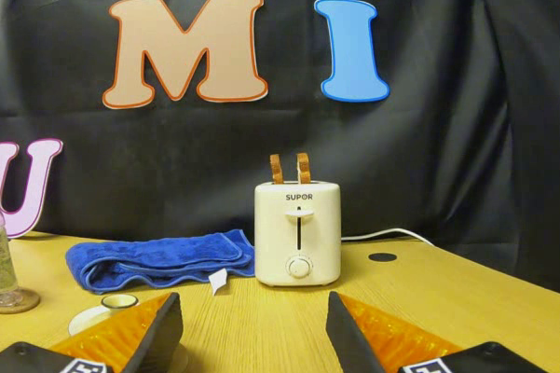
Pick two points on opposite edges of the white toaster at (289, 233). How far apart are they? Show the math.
Physical span ≈ 14.0 cm
Opposite edges: (254, 233), (340, 233)
Apparent span = 340 − 254 = 86 px
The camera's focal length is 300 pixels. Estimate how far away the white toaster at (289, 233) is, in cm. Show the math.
Distance from the camera = focal length × physical span / apparent span = 300 × 14.0 / 86 = 48.8 cm
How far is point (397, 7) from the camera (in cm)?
72.5
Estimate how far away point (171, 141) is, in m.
0.736
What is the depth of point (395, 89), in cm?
73.5
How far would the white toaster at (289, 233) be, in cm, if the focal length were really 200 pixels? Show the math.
Distance from the camera = focal length × physical span / apparent span = 200 × 14.0 / 86 = 32.6 cm
